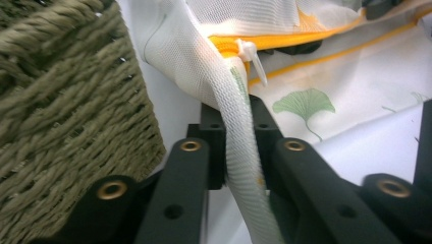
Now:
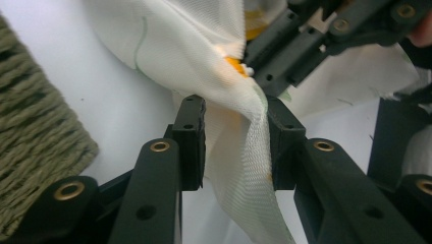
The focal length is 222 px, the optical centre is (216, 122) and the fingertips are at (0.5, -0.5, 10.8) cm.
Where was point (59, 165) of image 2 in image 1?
[141, 163]
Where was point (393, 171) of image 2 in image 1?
out of view
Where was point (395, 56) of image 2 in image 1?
out of view
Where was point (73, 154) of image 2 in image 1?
[151, 154]
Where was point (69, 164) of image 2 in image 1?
[147, 163]
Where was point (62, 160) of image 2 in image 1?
[143, 159]
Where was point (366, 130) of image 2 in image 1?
[411, 133]
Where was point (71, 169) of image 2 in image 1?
[147, 167]
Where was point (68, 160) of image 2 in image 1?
[147, 159]
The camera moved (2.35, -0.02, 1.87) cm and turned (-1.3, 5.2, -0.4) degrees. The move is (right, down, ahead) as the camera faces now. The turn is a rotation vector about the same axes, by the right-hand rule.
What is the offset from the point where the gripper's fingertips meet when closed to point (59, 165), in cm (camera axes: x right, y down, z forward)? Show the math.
Same point in image 1: (141, 163)
Lens distortion: small
Without the rotation = (141, 163) rotated by (1.3, -5.2, 0.4) degrees = (118, 159)
Disparity in x = 118 - 59 = 59 px
Pixels from centre = 118 - 216 = -98 px
Depth = (focal length × move right - pixels from centre × move ahead) / disparity = (222 × 2.35 - (-98) × 1.87) / 59 = (521.7 - (-183.26)) / 59 = 704.96 / 59 = 11.9 cm
Right of the camera = (x - centre x) × depth / focal length = (59 - 216) × 11.9 / 222 = -8.4 cm
Down from the camera = (y - centre y) × depth / focal length = (165 - 122) × 11.9 / 222 = 2.3 cm
Offset = (right, down, depth) - fingertips = (-8.4, 2.3, 11.9) - (0.5, -0.5, 10.8) = (-8.9, 2.8, 1.1) cm
Between the fingers? no
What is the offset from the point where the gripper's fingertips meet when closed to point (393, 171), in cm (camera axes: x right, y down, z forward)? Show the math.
Same point in image 1: out of view, so can't triangulate
Estimated depth ≈ 17.1 cm
Right of the camera ≈ 13.9 cm
Down from the camera ≈ 3.8 cm
Offset = (right, down, depth) - fingertips = (13.9, 3.8, 17.1) - (0.5, -0.5, 10.8) = (13.4, 4.3, 6.3) cm
Between the fingers? no
